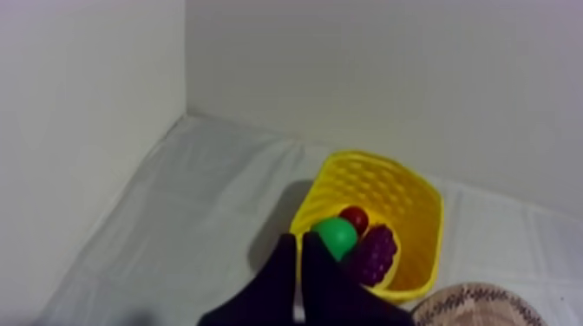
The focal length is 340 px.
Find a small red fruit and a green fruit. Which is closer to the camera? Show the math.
Small red fruit: at (354, 217), depth ≈ 50.5 cm
Green fruit: at (335, 236), depth ≈ 44.8 cm
Comparison: 44.8 < 50.5
Closer to the camera: green fruit
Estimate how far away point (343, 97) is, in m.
0.627
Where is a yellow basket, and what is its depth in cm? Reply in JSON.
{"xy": [408, 195], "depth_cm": 52.0}
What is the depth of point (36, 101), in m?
0.305
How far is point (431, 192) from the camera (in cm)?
48.6
